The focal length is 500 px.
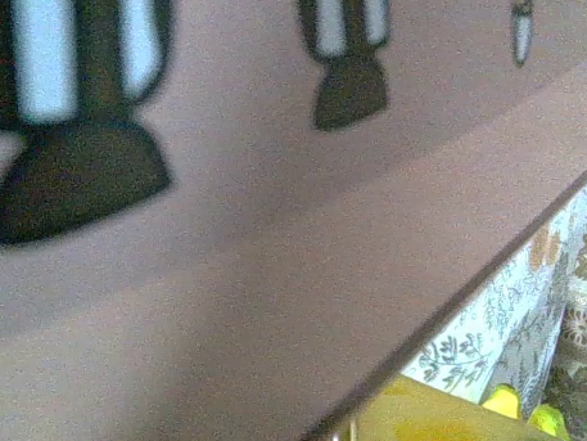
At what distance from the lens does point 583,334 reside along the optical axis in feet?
1.69

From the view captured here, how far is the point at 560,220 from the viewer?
0.40 meters

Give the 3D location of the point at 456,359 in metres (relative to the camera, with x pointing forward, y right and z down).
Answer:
(0.289, 0.092, 0.078)

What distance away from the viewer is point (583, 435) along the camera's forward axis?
1.655 feet

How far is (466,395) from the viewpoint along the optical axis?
0.32m

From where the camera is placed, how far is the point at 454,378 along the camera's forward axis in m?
0.29

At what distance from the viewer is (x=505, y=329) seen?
1.133ft

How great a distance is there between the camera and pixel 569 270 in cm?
45.7

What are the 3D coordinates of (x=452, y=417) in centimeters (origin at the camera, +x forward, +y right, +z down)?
(7.1, 2.2, 2.7)

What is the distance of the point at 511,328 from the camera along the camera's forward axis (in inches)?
14.08

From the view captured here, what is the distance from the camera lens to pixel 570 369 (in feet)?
1.70
